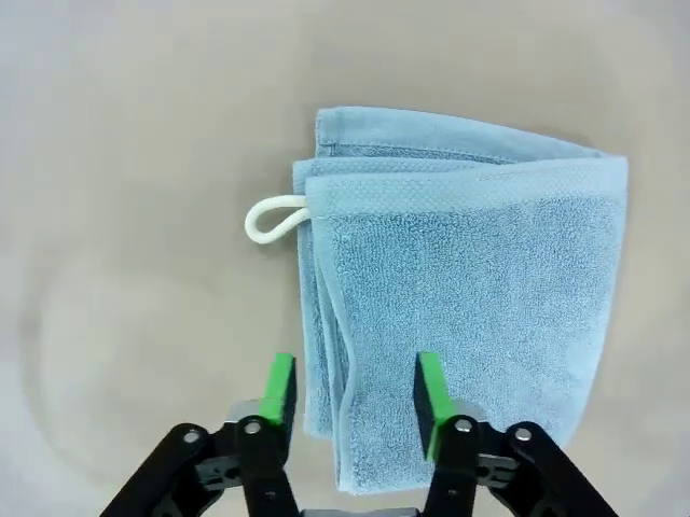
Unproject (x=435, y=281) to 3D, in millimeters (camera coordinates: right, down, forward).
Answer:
(42, 7, 184)

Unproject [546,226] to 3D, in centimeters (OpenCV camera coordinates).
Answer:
(9.6, -2.0, 17.1)

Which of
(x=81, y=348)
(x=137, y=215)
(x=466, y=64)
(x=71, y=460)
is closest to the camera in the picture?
(x=466, y=64)

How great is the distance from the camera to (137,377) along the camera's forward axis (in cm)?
22.0

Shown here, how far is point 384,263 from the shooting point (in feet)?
0.592

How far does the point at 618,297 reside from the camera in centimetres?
20.6

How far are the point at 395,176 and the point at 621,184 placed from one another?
4.72 inches

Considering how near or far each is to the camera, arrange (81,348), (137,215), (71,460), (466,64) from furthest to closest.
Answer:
1. (71,460)
2. (81,348)
3. (137,215)
4. (466,64)

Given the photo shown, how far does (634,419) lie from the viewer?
238 millimetres

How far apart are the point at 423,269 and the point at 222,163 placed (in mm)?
111

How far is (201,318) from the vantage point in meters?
0.208

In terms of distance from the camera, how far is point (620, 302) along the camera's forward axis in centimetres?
20.7

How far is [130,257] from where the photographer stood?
0.197 metres

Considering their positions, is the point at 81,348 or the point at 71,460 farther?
the point at 71,460

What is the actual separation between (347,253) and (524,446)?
0.115 meters

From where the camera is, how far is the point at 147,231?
0.632ft

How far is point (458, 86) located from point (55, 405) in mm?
349

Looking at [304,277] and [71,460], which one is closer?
[304,277]

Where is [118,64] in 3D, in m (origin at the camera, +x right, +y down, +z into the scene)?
(-0.123, -0.110, 0.165)

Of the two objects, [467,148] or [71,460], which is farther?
[71,460]

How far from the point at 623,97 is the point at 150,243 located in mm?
282

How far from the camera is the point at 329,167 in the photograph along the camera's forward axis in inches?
6.93

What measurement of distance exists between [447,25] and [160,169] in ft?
0.537
